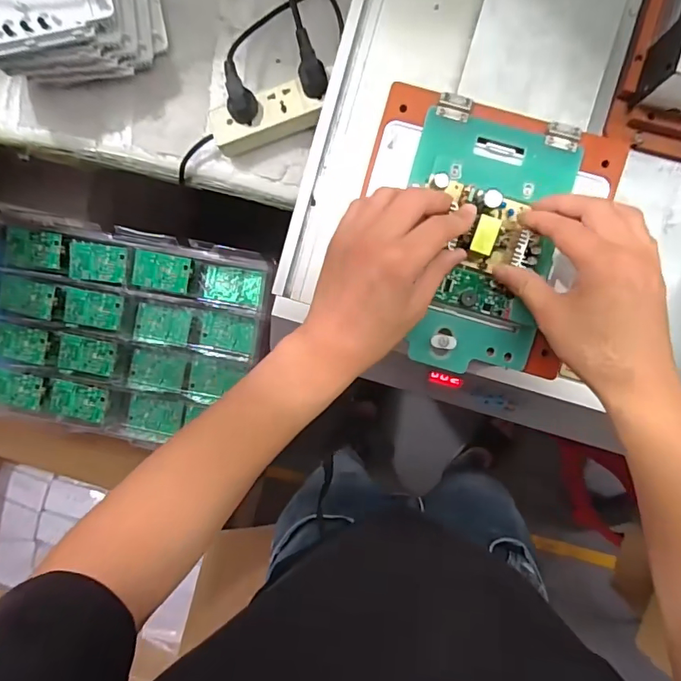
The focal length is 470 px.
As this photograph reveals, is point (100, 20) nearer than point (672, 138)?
No

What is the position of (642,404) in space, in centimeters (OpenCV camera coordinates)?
(19.0, 4.0, 29.0)

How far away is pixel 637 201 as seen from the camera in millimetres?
435

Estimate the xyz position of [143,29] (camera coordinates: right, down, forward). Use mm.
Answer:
(-235, -372, 577)

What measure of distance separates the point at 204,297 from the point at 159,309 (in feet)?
0.284

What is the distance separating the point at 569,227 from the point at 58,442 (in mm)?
1235

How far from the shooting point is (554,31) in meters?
0.409

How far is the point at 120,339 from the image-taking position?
2.767 feet

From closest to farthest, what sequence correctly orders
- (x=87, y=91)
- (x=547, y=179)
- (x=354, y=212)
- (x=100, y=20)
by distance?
(x=354, y=212) → (x=547, y=179) → (x=100, y=20) → (x=87, y=91)

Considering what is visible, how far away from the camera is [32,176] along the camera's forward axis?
3.224ft

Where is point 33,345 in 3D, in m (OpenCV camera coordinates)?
(-0.544, 0.010, 0.859)

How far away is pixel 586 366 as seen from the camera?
1.008 feet

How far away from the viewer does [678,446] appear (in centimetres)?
27.8

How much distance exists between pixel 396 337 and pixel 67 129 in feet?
1.837

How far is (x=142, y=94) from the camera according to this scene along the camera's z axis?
24.47 inches

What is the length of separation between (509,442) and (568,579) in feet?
1.449

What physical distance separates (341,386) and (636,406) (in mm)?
192

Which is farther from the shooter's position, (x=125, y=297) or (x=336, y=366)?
(x=125, y=297)

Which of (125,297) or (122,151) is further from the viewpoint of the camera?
(125,297)

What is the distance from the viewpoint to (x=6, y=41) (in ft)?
1.694

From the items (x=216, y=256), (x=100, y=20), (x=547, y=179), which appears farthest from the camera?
(x=216, y=256)

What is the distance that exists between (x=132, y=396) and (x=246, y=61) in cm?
59.2

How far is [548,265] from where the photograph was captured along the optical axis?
0.372 m
